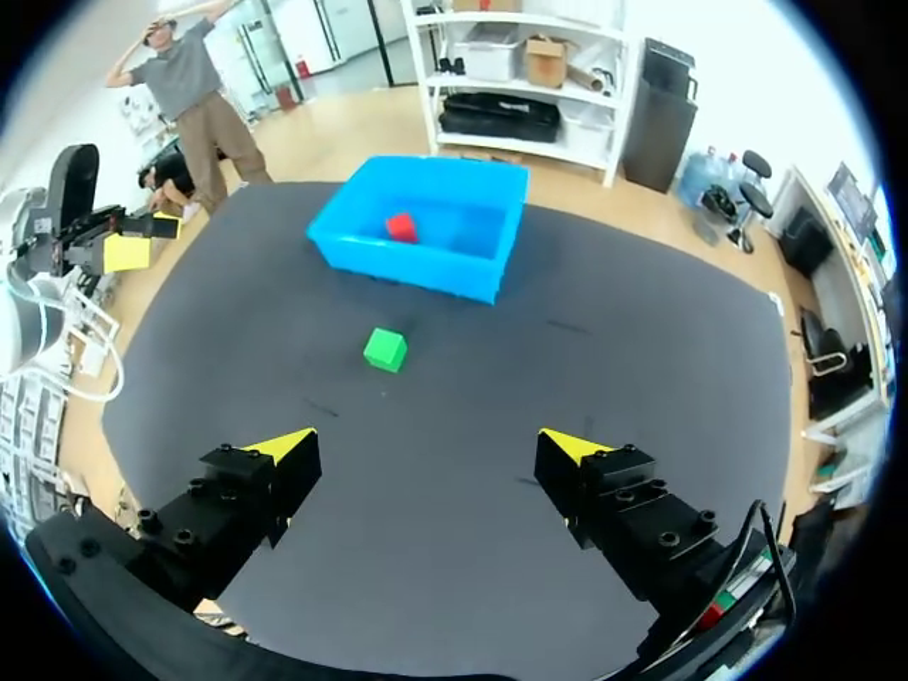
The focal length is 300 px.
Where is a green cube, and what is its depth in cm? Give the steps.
Location: (386, 348)
Edge pixels: (379, 368), (392, 332)
Apparent size = √((392 - 379)² + (368 - 332)²) = 38 px
Physical size ≈ 3.7 cm
Distance = focal length × physical size / apparent size = 300 × 3.7 / 38 = 29.2 cm
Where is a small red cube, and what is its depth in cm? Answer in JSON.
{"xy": [402, 227], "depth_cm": 34.8}
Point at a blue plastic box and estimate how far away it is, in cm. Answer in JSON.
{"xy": [464, 205], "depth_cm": 39.2}
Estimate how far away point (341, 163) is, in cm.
174.4
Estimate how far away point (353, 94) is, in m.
2.594
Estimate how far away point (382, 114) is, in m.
2.095
